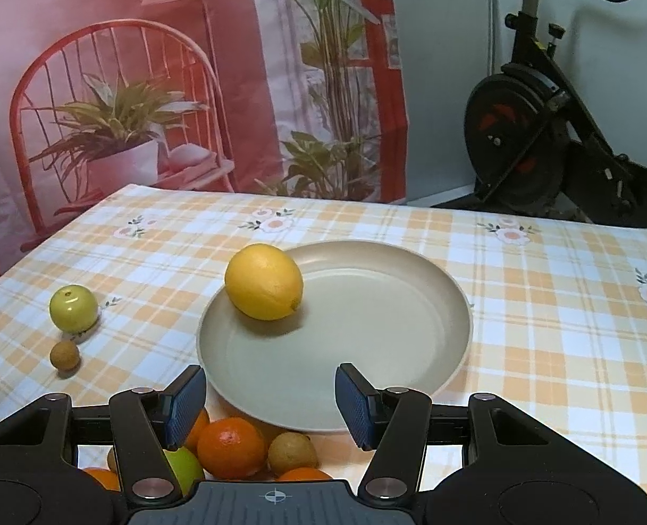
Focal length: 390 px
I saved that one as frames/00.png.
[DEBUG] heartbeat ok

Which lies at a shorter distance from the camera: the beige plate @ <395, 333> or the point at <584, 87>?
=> the beige plate @ <395, 333>
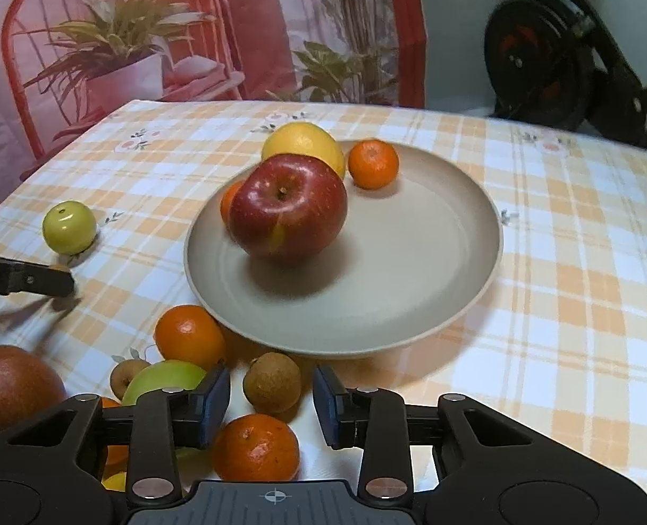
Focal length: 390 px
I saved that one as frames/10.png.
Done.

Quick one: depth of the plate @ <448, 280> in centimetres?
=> about 22.6 cm
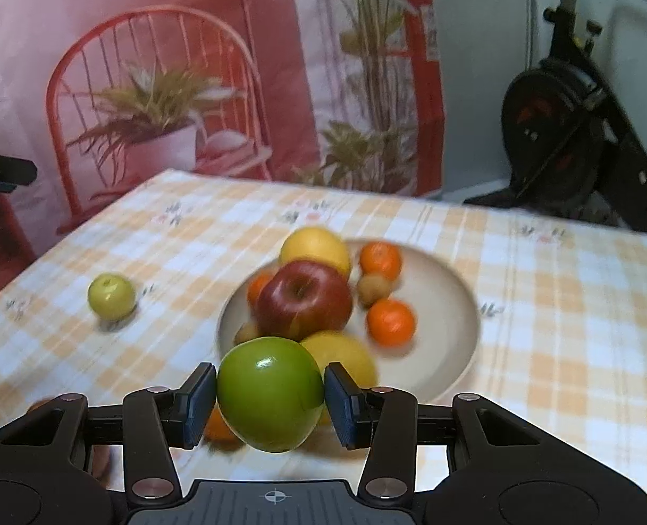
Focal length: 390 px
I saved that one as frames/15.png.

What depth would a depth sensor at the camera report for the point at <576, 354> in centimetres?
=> about 25.6 cm
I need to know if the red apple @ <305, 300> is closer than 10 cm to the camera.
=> no
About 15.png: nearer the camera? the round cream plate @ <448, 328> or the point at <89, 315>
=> the round cream plate @ <448, 328>
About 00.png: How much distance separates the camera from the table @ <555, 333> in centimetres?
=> about 27.2 cm
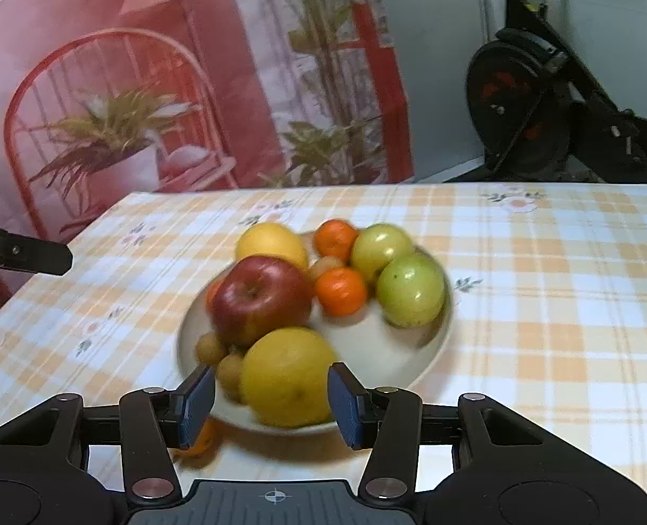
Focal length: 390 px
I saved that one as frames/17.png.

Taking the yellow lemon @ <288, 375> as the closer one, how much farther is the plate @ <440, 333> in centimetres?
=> about 4.6 cm
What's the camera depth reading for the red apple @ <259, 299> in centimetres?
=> about 23.8 cm
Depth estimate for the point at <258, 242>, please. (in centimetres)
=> about 30.0 cm
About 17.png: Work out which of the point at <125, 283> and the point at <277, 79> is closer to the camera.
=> the point at <125, 283>
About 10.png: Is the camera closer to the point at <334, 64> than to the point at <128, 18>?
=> no
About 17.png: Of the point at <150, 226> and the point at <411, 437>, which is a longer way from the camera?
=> the point at <150, 226>
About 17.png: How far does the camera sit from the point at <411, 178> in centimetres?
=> about 111.9 cm
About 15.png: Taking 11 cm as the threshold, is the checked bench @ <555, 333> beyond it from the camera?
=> yes
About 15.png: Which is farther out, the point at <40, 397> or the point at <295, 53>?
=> the point at <295, 53>
